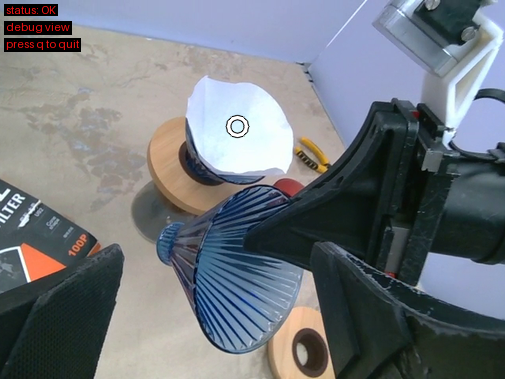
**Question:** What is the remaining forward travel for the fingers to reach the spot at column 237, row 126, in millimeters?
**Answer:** about 166 mm

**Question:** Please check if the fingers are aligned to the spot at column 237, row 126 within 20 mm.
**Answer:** no

